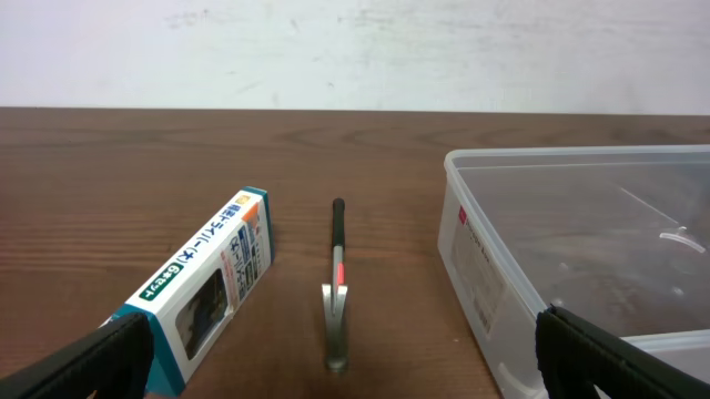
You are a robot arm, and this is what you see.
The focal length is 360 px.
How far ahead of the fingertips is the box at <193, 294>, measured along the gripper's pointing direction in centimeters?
10.0 cm
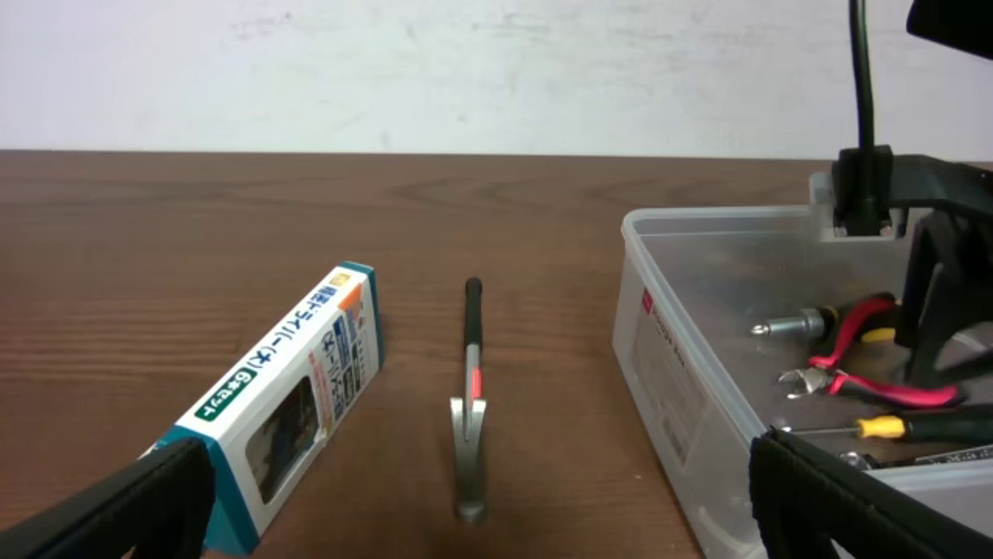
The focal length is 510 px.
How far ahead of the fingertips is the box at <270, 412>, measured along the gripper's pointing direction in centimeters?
10.0 cm
